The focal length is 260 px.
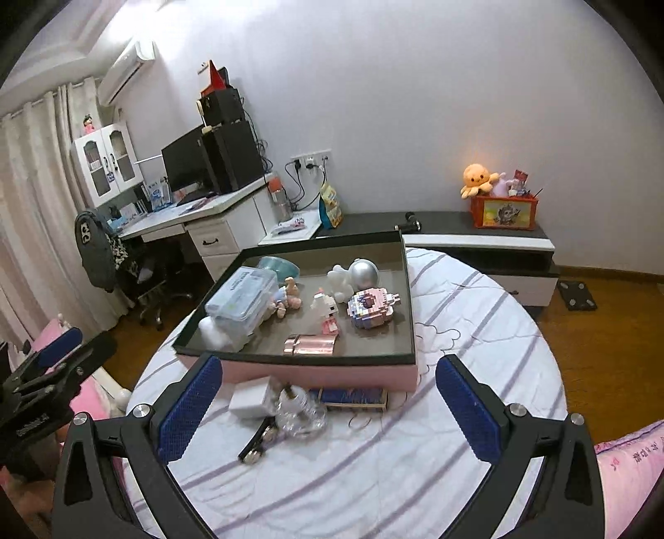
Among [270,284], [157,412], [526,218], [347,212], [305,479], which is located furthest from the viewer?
[347,212]

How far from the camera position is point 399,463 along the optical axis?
0.167 metres

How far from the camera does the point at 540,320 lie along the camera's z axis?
95.3cm

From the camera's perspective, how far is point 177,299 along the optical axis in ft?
6.230

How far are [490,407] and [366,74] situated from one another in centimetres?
138.0

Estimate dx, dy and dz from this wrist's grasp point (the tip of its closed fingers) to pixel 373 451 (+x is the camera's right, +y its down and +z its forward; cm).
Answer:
(3.8, 10.7, 5.4)

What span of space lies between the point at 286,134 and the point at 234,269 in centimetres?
117.8

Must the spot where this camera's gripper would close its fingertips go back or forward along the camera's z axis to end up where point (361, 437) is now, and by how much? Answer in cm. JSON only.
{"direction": "forward", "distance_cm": 6.8}

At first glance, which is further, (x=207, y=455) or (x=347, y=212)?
(x=347, y=212)

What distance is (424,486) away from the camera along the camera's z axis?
14.4 centimetres

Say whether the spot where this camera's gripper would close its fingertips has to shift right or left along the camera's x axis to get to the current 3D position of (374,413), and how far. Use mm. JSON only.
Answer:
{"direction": "right", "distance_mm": 43}

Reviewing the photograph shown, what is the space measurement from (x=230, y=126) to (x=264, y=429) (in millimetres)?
1365

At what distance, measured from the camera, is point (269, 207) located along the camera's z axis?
54.50 inches

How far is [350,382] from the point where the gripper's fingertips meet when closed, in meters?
0.112

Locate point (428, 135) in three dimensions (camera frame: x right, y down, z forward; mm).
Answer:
(498, -730, 1036)

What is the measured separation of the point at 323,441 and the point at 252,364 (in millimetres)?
101

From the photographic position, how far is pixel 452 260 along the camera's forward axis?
37.1 centimetres

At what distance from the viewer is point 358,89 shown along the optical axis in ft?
3.265

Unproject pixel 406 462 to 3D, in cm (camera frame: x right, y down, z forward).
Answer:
(6.5, 14.7, 16.6)

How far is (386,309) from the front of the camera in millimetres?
288

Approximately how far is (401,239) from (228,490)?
1.239 ft

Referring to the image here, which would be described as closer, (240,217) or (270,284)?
(270,284)

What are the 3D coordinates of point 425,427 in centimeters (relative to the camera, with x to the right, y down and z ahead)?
(8.7, 12.6, 18.7)

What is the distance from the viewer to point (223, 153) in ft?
3.600

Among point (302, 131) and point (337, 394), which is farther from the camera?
point (302, 131)

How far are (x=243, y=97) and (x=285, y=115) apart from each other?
12.62 inches

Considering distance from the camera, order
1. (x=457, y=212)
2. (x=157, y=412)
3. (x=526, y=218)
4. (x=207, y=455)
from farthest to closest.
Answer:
(x=457, y=212) > (x=526, y=218) > (x=207, y=455) > (x=157, y=412)
